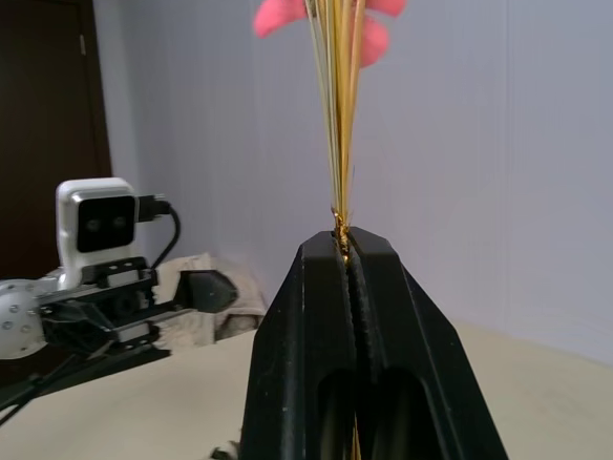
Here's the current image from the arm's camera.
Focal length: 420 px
Q1. In this picture, how far from the camera is point (70,191) (mm)? Spell it out.
A1. two hundred fifty-nine millimetres

Q2. Can you estimate how far point (371,306) is from point (265,322) (mm)? Spell it out.
A2. eighteen millimetres

Q3. What's the straight distance from point (70,191) over to point (89,195) (mm)? Spell it out.
A3. twelve millimetres

Q4. distance from camera to point (89,195) (mm)? Spell it out.
A4. two hundred sixty-one millimetres

Q5. Range to point (28,291) (mm)? Spell it out.
A5. two hundred ninety millimetres

Q6. From where the camera sits, does point (382,297) lie nearer than point (114,184)? Answer yes or no.
A6. yes

Q7. Depth to point (371,306), please. Give it in mm. Spell it out.
A7. sixty-seven millimetres

Q8. please estimate depth for point (265,322)
Give it in mm. Spell it out.
A8. sixty-eight millimetres

